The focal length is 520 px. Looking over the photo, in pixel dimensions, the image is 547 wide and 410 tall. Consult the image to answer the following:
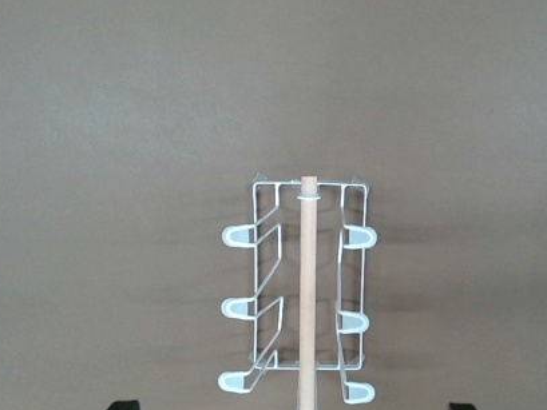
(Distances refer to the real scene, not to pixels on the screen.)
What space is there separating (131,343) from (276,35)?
0.407 meters

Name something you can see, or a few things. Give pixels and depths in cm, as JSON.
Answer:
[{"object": "rack", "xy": [301, 298], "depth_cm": 45.0}]

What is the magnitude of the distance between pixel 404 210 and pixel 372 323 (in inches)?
5.69

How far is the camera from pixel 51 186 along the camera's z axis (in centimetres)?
63.8

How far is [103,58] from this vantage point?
2.029ft

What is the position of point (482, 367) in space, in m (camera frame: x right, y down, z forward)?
(0.259, 0.203, 0.610)

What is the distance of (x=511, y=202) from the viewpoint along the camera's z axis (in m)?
0.590

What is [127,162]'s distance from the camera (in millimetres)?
627

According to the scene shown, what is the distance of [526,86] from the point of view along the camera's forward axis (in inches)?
22.73

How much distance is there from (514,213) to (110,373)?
531 millimetres

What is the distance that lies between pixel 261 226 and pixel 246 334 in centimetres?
13.6

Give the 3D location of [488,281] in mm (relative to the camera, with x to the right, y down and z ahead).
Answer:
(261, 92, 600)

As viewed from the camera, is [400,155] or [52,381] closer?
[400,155]

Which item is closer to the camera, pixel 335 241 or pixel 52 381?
pixel 335 241

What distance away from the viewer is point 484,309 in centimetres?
60.4

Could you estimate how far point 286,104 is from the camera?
1.983ft

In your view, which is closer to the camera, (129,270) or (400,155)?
(400,155)

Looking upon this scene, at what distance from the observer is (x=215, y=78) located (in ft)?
1.998
